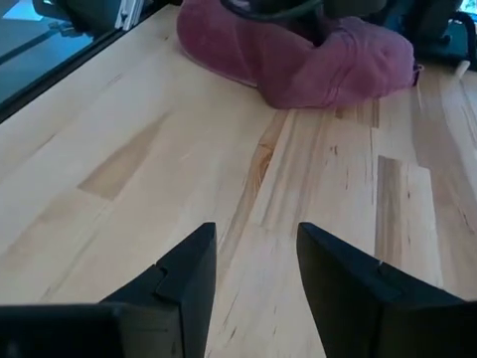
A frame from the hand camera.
### wrist cam says up or down from the tool axis for the maroon hat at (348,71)?
Up.

### How far to the side of the end effector does the maroon hat lie? In inches, please.
Right 3.9 inches.

### Distance from the jaw tips to the maroon hat along the approach axis? In inches, please.
8.6 inches.

